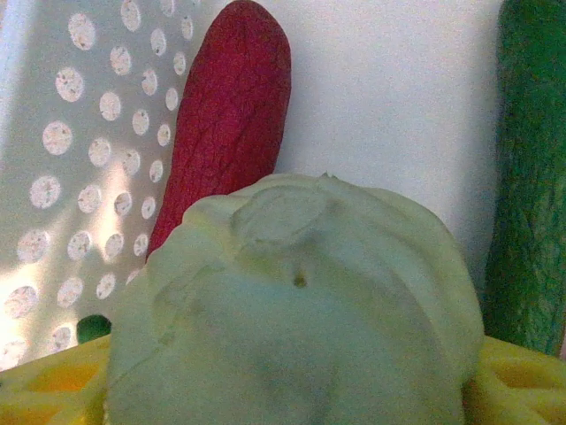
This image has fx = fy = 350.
The depth of the surface at (489, 229) exceeds that of the surface at (75, 145) by 35 mm.
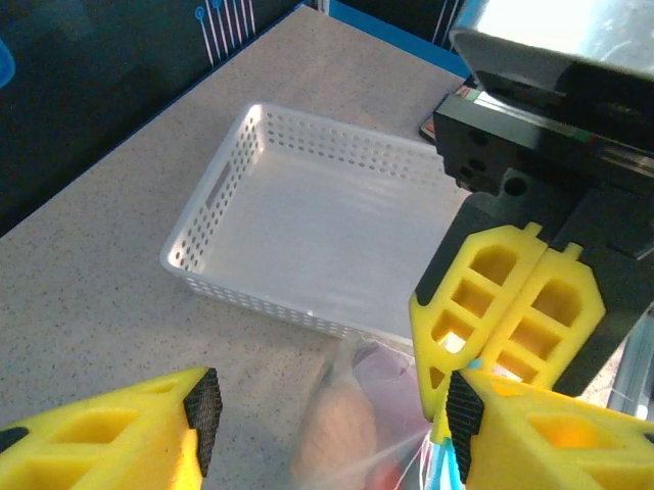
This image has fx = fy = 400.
The depth of the surface at (166, 105) exceeds that of the surface at (147, 236) by 121 mm.
